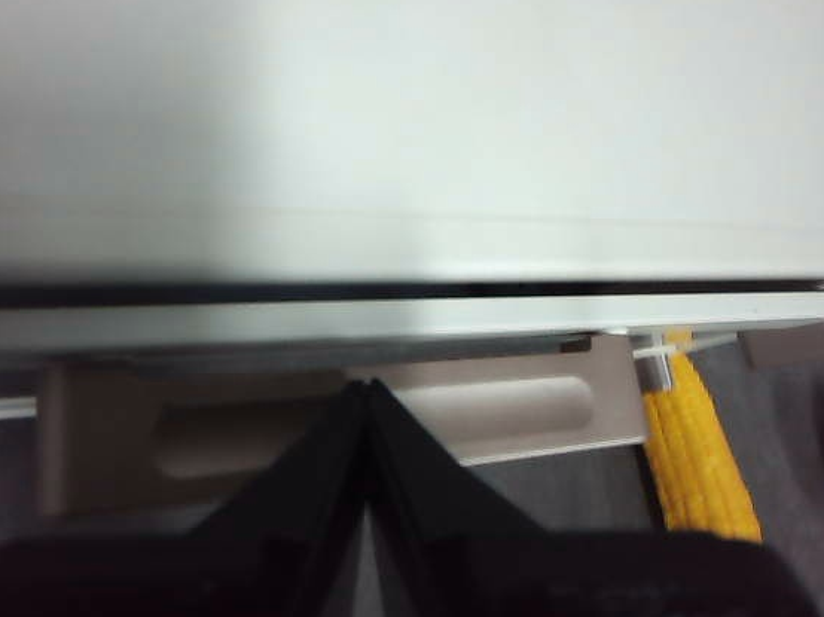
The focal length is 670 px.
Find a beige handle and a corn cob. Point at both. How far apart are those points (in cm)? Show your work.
Beige handle: pixel (266, 442), depth ≈ 13.5 cm
Corn cob: pixel (698, 449), depth ≈ 36.9 cm
Offset across the image ≈ 21.1 cm
Depth offset = 36.9 − 13.5 = 23.4 cm
Total distance = √(offset across the image² + depth offset²) = √(21.1² + 23.4²) = 31.5 cm
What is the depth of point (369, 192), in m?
0.134
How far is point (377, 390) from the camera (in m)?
0.124
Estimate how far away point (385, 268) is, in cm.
13.2
